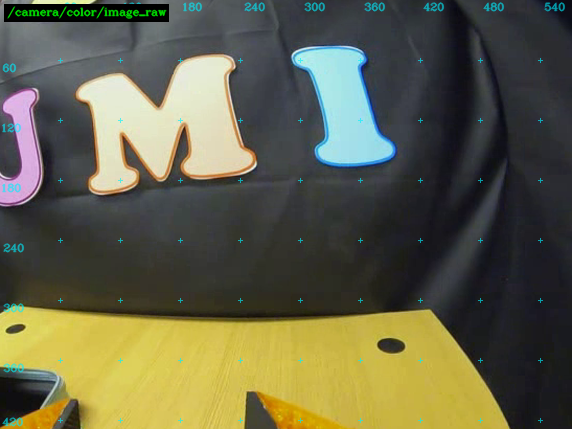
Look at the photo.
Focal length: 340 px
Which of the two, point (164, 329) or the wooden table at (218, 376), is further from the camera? point (164, 329)
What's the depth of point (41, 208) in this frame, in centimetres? 63.0 cm
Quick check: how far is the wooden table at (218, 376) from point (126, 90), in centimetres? 69.2 cm
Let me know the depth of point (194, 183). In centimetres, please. 67.9 cm
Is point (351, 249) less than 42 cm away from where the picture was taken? no
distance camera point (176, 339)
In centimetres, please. 60.4 cm
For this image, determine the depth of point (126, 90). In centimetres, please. 64.7 cm
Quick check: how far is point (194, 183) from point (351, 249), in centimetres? 37.6 cm
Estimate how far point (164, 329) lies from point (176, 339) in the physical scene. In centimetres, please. 5.2 cm
